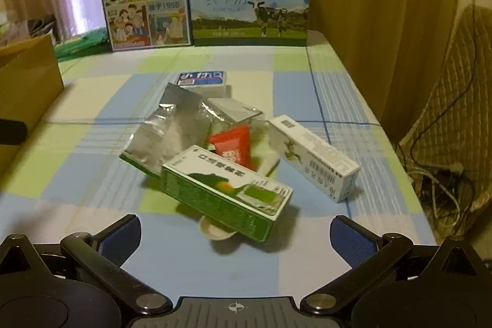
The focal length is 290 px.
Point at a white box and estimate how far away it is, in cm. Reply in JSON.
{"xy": [313, 160], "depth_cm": 30.6}
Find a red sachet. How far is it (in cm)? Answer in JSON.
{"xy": [233, 145], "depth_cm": 32.2}
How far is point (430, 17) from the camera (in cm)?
69.0
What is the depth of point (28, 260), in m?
0.061
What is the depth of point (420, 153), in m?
0.791
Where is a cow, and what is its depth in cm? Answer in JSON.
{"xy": [263, 14], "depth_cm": 61.5}
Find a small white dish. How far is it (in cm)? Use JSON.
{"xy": [215, 230], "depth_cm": 25.6}
